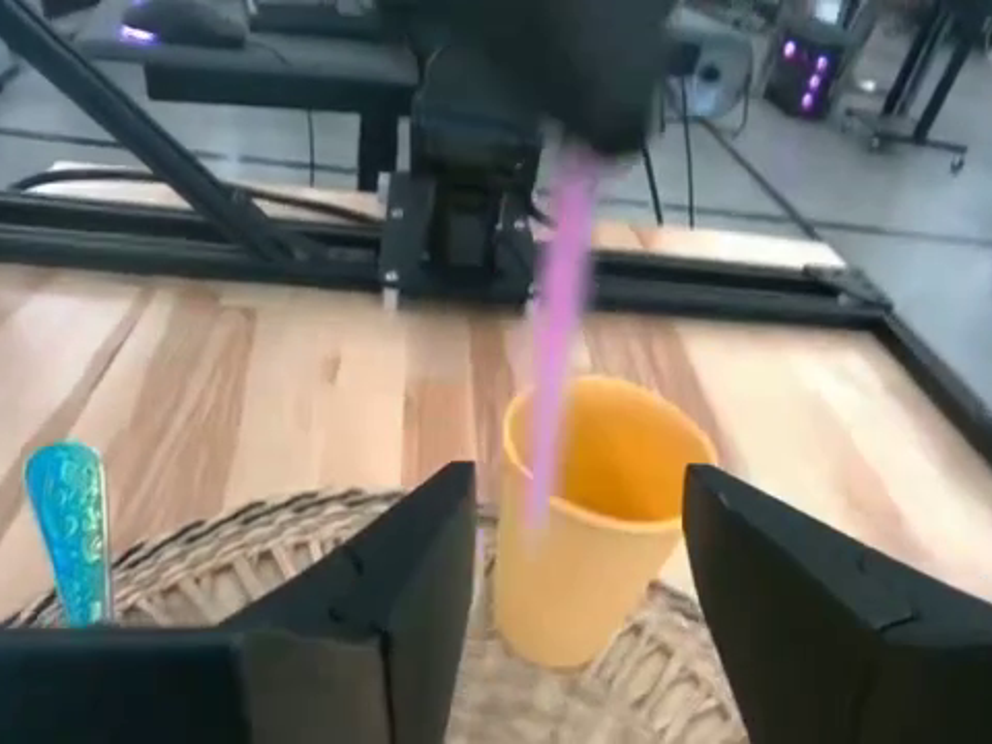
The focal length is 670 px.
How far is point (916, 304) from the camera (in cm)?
280.7
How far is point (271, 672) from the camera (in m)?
0.037
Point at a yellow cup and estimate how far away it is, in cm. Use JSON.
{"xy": [579, 567], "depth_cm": 23.9}
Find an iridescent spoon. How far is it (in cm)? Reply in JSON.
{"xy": [65, 468], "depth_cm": 19.1}
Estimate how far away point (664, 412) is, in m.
0.273
